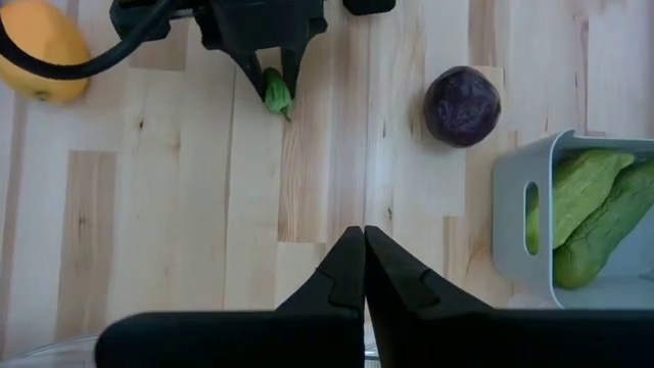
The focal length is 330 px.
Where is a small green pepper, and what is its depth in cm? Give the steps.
Location: (278, 100)
Endpoints: (277, 70), (278, 113)
Size in pixels = √((278 − 277)² + (113 − 70)²) = 43 px
Physical size ≈ 3.6 cm
Depth = focal length × physical size / size in pixels = 330 × 3.6 / 43 = 27.6 cm
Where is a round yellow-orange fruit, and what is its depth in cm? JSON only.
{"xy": [44, 32], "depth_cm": 23.4}
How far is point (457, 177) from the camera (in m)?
0.32
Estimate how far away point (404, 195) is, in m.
0.31
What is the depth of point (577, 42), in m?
0.34
